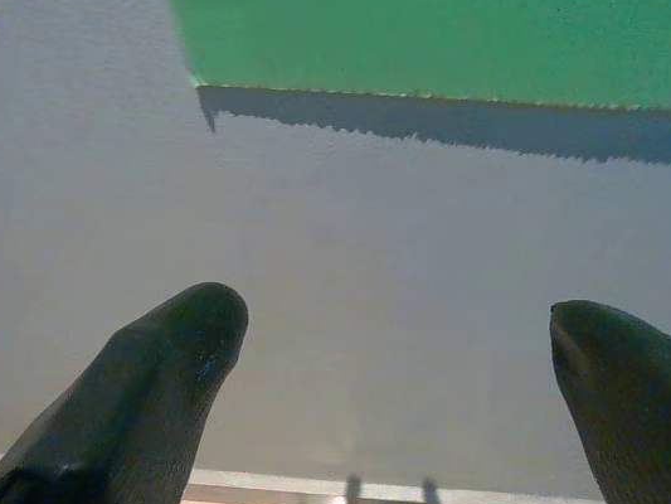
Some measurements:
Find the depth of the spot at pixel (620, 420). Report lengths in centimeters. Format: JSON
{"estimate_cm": 7.5}

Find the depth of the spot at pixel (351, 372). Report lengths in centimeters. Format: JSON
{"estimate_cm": 38.0}

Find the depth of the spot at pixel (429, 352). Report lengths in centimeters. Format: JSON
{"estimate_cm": 34.9}

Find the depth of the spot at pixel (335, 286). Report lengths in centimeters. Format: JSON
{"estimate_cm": 30.2}

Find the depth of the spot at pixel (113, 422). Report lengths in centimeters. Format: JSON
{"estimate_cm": 6.2}

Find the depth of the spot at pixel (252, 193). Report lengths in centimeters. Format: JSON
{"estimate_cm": 25.1}

